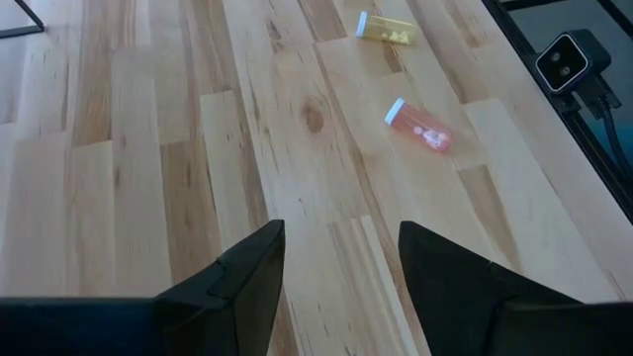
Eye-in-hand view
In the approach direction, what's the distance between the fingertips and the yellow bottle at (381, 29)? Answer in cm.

31 centimetres

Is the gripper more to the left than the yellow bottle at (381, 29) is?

Yes

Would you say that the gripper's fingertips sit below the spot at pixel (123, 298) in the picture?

No

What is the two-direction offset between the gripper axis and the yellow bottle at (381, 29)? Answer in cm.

6 centimetres right, 9 centimetres up

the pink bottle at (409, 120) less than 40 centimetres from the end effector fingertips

Yes

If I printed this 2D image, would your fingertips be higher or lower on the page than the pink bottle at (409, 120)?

Lower

